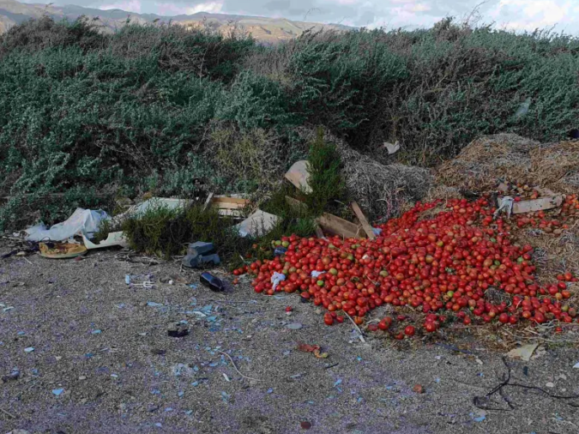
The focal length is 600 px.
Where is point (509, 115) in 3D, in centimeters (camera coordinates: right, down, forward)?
(312, -146, 874)

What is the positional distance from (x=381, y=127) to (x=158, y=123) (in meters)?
3.32

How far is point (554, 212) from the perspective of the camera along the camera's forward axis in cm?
568

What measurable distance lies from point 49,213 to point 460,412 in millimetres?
4463

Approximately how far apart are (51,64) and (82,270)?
159 inches

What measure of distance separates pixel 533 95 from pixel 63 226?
271 inches

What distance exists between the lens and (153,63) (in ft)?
29.5

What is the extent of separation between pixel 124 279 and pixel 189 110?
305 cm

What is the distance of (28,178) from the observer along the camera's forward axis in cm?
606

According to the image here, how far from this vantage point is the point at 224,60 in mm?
11091

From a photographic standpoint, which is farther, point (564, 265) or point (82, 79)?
point (82, 79)

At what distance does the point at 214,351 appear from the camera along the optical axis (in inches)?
149

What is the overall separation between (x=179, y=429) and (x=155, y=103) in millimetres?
5123

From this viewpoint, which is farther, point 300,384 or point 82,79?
point 82,79

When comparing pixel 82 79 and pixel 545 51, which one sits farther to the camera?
pixel 545 51

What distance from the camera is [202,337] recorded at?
394 cm

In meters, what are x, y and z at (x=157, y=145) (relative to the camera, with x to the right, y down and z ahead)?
(-1.51, -0.82, 6.79)

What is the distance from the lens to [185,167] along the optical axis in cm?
679

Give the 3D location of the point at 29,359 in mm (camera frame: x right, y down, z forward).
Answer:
(-1540, 844, 3540)

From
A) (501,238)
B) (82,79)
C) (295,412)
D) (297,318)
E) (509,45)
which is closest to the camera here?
(295,412)

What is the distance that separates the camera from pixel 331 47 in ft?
27.9

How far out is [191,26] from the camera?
458 inches

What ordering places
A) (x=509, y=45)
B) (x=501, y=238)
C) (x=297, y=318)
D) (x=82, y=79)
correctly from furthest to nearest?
(x=509, y=45), (x=82, y=79), (x=501, y=238), (x=297, y=318)
